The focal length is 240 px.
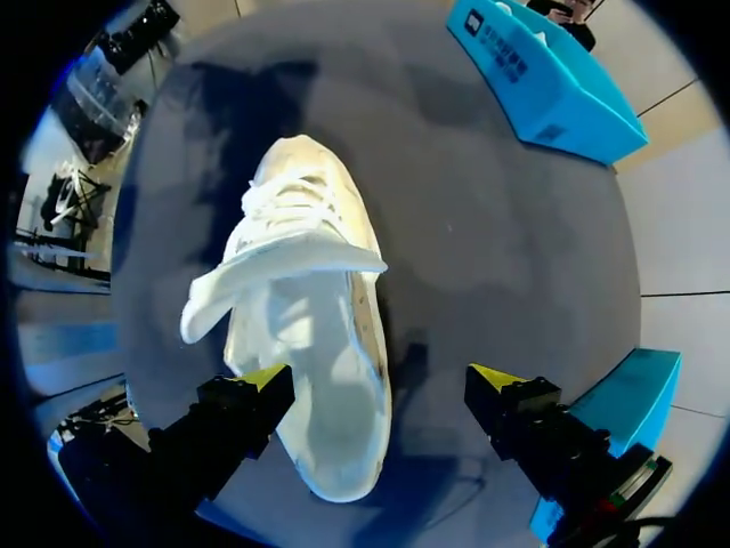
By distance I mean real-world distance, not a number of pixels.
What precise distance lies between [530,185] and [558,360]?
0.24 meters

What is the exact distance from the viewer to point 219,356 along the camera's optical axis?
0.20 meters

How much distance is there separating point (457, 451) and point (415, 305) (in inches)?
7.58

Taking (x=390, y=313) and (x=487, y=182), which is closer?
(x=390, y=313)

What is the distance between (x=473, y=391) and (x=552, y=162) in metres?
0.37

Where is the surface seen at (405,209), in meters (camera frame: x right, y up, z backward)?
(0.026, 0.073, -0.237)

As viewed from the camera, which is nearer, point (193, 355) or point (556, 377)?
point (193, 355)

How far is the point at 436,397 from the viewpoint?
228 mm

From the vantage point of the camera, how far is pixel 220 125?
0.22 m

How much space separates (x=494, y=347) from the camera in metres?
0.24

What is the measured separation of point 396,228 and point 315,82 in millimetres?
245

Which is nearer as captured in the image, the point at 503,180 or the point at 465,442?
the point at 465,442

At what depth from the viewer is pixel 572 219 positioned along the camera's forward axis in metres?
0.27

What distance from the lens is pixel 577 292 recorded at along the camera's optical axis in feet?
0.85

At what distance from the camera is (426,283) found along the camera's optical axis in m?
0.23

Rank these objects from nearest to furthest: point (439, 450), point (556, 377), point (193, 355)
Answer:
point (193, 355)
point (439, 450)
point (556, 377)

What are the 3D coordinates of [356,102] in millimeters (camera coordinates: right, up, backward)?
(-30, 226, -241)

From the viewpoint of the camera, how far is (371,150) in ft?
0.78

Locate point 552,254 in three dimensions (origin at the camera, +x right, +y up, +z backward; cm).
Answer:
(22.7, 3.6, -25.6)

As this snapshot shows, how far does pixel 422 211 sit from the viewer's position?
239 mm

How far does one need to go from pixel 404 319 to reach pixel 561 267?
23.0 centimetres

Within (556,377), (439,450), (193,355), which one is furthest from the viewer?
(556,377)

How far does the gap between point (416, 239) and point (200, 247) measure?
0.780 ft
